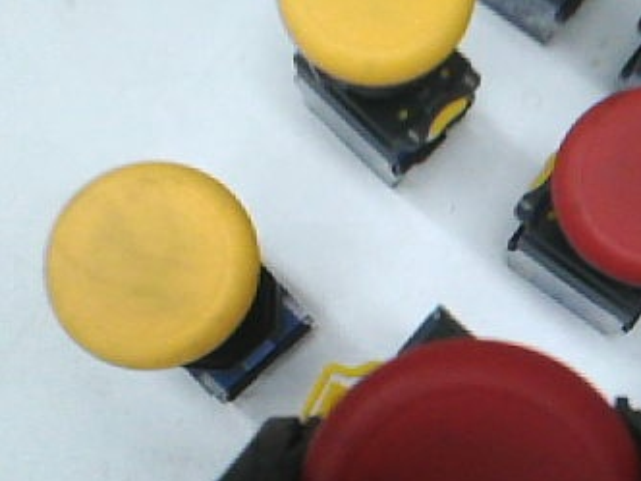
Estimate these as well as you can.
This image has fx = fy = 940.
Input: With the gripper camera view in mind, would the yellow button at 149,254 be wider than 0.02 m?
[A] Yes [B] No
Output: A
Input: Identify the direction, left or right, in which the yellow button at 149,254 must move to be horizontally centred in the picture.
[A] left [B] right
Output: B
